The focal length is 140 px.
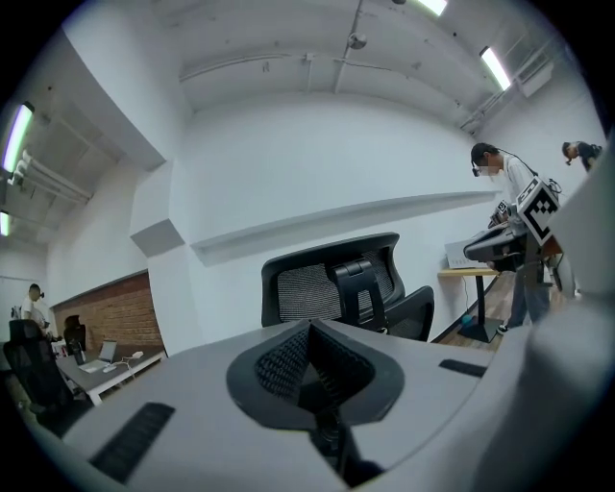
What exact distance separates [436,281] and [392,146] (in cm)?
143.9

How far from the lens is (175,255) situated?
790 mm

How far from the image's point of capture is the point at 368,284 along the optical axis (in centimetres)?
20.1

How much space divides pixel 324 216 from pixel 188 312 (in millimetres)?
1179

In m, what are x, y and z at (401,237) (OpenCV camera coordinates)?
(0.829, -0.082, 1.163)

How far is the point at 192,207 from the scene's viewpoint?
2.889 ft

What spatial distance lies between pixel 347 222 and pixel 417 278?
83.2cm

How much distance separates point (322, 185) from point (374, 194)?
0.428m

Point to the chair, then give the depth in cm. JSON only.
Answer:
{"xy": [346, 293], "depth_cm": 19.6}

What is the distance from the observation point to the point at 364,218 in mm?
1163

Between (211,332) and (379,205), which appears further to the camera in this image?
(379,205)

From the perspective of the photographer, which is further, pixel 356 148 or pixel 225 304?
pixel 356 148

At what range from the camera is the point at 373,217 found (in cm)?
116.9

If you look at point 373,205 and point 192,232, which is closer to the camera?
point 192,232

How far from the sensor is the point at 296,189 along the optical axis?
0.993m

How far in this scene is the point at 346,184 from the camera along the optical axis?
104.8 centimetres

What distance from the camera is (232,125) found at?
3.394 feet

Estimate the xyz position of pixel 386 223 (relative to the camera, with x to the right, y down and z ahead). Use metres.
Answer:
(0.689, -0.207, 1.172)
